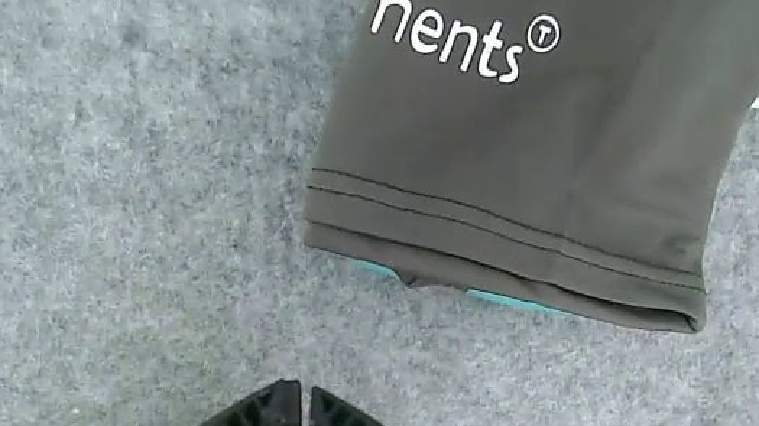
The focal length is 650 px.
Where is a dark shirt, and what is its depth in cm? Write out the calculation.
Position in the image: (552, 150)
Opposite edges: (343, 66), (733, 141)
Size in pixels = √((733 − 343)² + (141 − 66)²) = 397 px
Real size ≈ 14.2 cm
Distance from the camera = focal length × real size ÷ size in pixels = 650 × 14.2 ÷ 397 = 23.2 cm
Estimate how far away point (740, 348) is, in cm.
30.1
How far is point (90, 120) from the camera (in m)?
0.23
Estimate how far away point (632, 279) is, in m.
0.23
